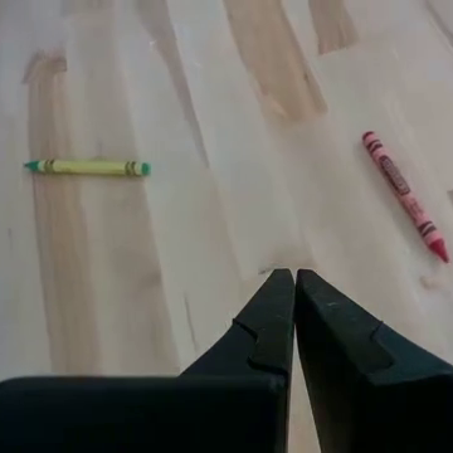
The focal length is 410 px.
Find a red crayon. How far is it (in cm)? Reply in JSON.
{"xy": [432, 237], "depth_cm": 22.8}
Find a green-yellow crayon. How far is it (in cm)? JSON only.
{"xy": [66, 167], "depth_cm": 28.1}
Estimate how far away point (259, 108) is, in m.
0.28
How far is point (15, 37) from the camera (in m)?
0.35
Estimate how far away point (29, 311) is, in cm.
24.9
